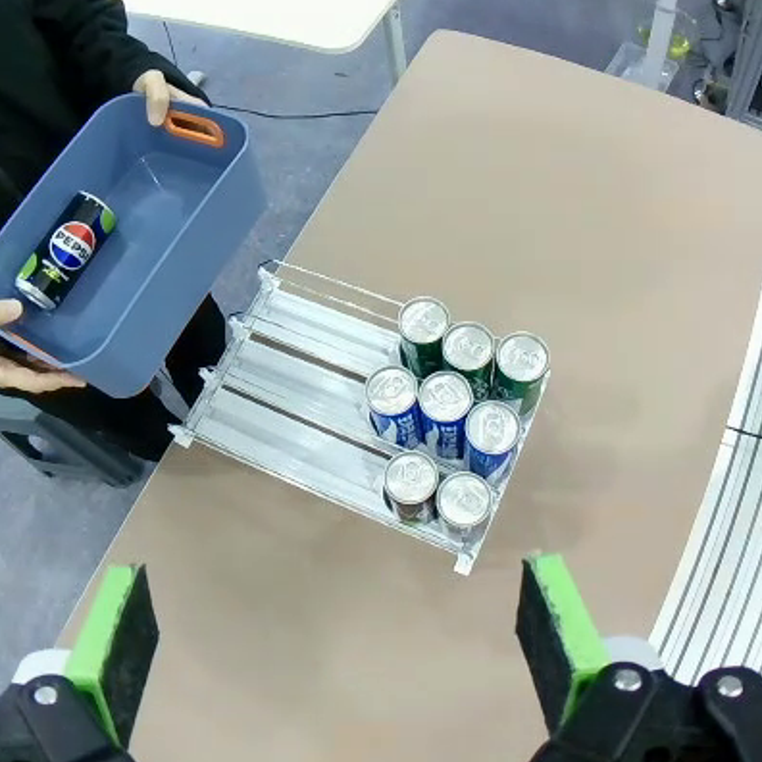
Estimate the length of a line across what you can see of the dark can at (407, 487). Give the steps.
Actual size ≈ 4.9 cm
Edges: (383, 487), (435, 487)
Apparent size = 435 − 383 = 52 px
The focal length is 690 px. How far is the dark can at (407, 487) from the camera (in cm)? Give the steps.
Depth = focal length × actual size / apparent size = 690 × 4.9 / 52 = 65.0 cm
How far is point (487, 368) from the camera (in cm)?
67.3
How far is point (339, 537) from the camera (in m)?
0.749
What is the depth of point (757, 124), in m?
1.723
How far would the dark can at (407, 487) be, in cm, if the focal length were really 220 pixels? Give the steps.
Depth = focal length × actual size / apparent size = 220 × 4.9 / 52 = 20.7 cm
